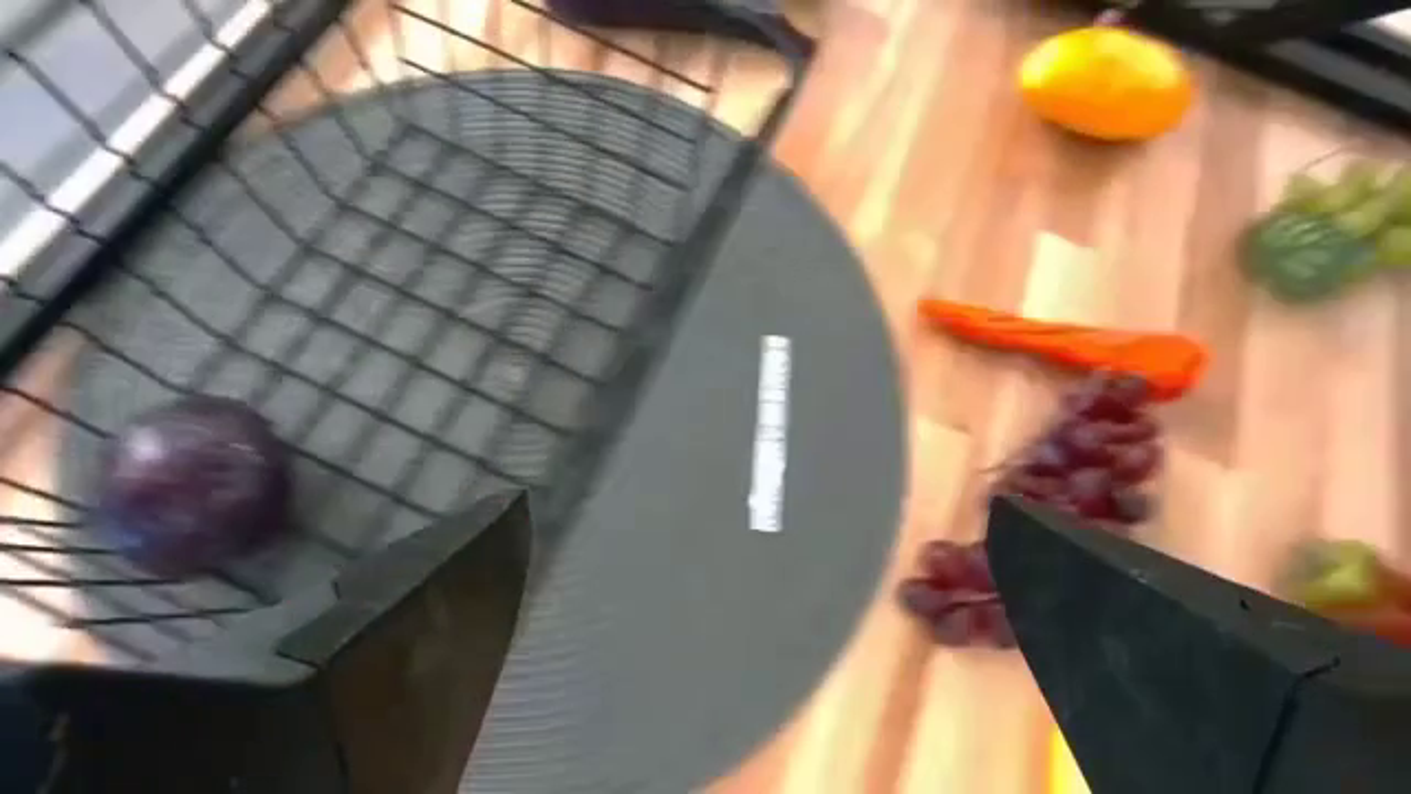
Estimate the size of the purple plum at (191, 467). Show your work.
Physical span ≈ 6.6 cm
Opposite edges: (191, 398), (191, 574)
Span in pixels = 574 − 398 = 176 px
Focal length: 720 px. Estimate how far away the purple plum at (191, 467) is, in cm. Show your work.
Distance from the camera = focal length × physical span / span in pixels = 720 × 6.6 / 176 = 27.0 cm
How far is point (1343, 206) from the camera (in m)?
0.39
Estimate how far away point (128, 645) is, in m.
0.27
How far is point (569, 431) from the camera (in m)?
0.33
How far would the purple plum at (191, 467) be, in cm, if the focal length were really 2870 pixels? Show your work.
Distance from the camera = focal length × physical span / span in pixels = 2870 × 6.6 / 176 = 107.6 cm
